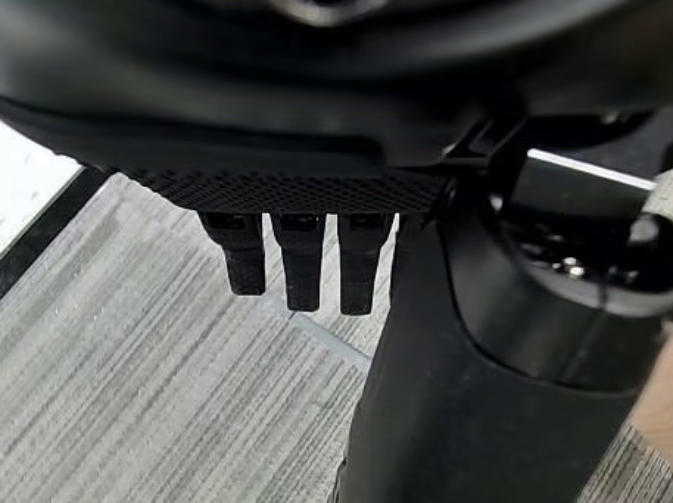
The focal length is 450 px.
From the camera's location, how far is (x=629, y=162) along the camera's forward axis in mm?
58

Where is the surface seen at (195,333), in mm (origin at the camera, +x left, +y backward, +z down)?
(163, -510, 95)

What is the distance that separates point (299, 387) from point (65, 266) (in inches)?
13.07

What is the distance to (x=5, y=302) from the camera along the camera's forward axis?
21.49 inches

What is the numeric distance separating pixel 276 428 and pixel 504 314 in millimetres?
449

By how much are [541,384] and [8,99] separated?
0.252ft

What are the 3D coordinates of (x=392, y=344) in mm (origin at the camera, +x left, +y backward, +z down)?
(-10, -80, 17)

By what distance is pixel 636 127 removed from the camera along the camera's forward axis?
5.9 centimetres

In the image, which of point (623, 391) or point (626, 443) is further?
point (626, 443)

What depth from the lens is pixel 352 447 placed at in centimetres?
9.0

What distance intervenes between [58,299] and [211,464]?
0.278 m

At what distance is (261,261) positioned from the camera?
0.147 meters

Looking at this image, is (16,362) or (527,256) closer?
(527,256)

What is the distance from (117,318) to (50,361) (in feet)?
0.288

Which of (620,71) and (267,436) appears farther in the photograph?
(267,436)

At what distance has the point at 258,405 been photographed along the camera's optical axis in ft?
1.548

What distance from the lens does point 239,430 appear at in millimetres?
463

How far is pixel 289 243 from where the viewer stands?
134mm

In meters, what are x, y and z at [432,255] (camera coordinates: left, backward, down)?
(-0.015, -0.070, 0.001)

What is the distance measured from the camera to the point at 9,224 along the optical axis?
0.547 meters
